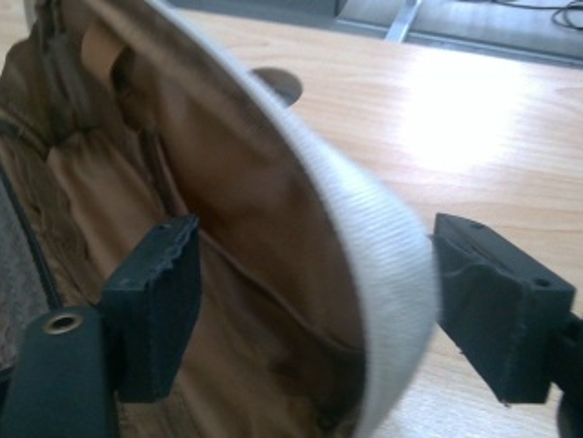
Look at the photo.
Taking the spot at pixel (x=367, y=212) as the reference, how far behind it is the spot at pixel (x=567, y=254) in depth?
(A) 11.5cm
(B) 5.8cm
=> A
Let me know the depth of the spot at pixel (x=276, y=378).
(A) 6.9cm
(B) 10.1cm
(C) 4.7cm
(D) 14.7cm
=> D
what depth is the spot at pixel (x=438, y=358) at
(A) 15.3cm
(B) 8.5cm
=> A
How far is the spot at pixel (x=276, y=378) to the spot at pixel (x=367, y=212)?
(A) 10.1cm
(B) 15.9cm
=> A
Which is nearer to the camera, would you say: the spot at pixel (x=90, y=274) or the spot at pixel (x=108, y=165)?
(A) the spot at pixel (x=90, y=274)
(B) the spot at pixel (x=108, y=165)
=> A
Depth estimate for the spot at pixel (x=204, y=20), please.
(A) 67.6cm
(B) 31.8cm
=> B
